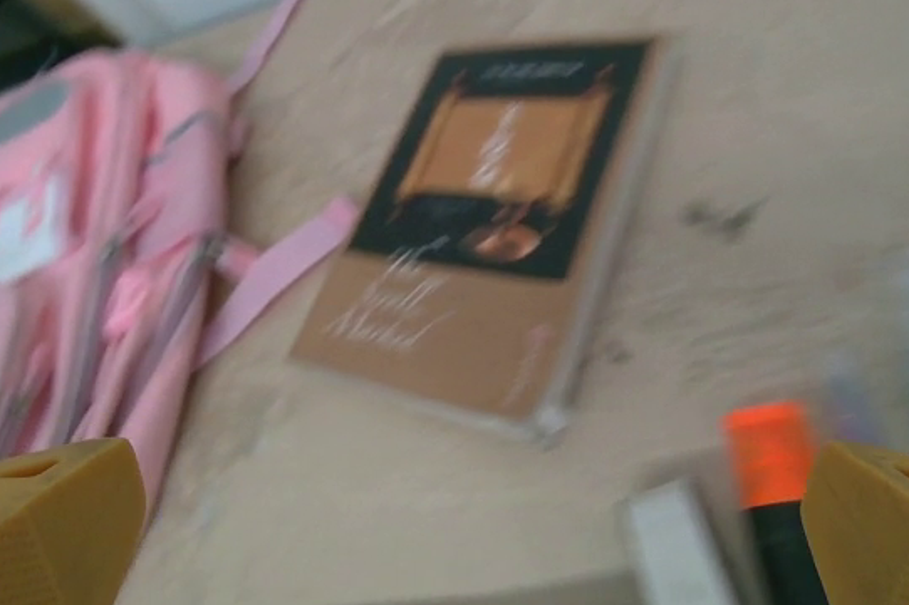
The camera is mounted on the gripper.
how far is the backpack strap at (x=279, y=272) off the gripper centerline, left or right? Answer in cm. Answer in JSON. Use signs: + is right.
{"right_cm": -11.5}
The backpack strap at (x=279, y=272) is how far from the camera? Answer in cm. Answer in JSON.
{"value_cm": 37.9}
